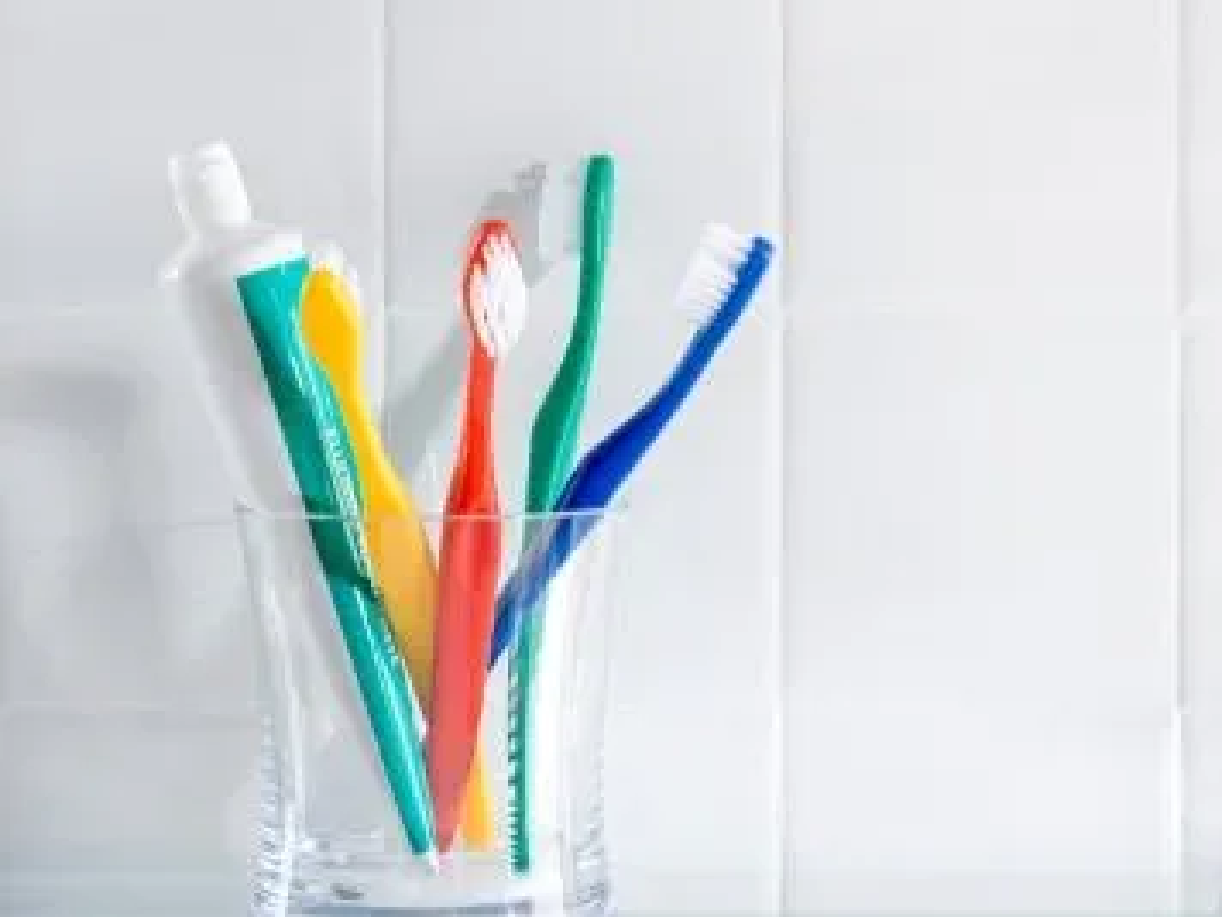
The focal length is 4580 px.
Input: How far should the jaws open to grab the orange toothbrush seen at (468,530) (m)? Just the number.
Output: 0.012
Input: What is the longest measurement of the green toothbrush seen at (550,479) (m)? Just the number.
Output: 0.187
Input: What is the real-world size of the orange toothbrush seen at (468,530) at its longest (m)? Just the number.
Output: 0.161
